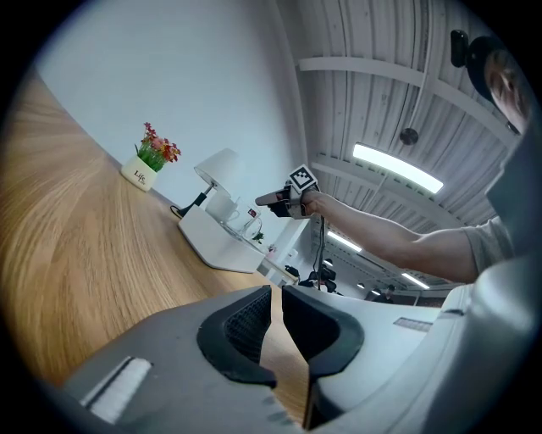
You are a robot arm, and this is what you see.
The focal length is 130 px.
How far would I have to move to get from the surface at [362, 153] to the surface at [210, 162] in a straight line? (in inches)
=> about 62.8 inches
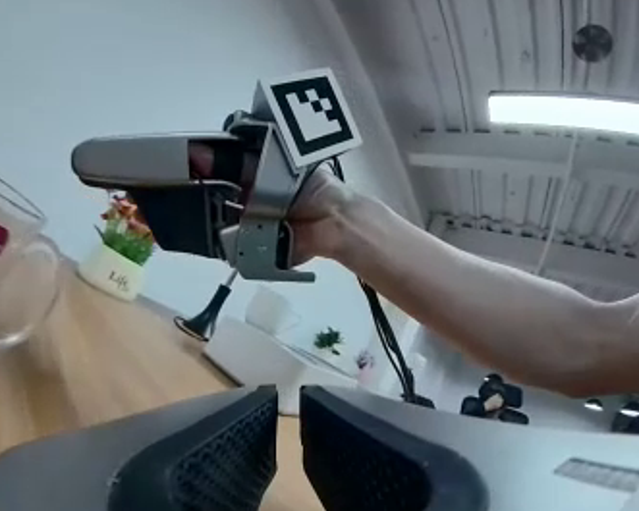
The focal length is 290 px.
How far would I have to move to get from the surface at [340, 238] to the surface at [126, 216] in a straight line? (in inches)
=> about 18.8 inches
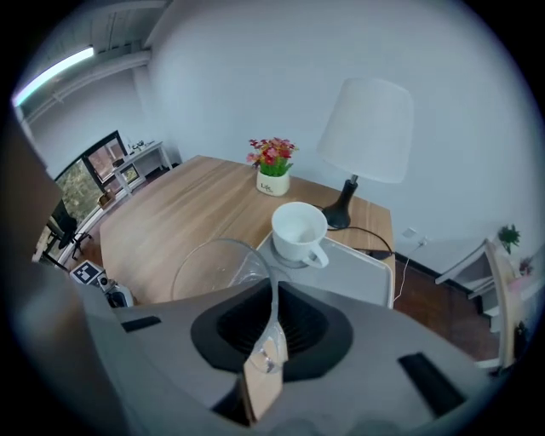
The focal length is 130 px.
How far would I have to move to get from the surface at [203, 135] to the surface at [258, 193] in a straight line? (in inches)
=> about 58.8 inches
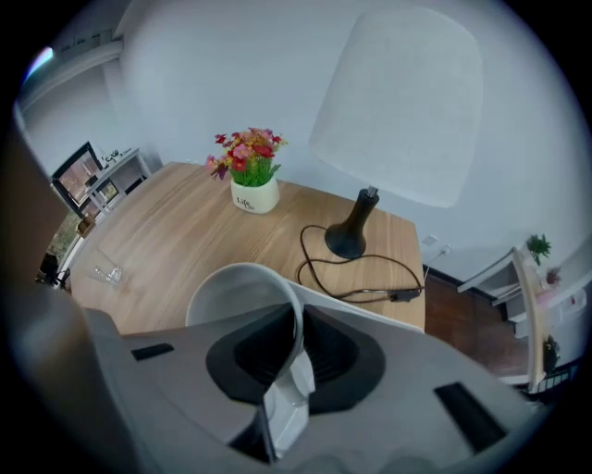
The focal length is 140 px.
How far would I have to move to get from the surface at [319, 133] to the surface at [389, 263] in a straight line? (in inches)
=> about 11.7 inches
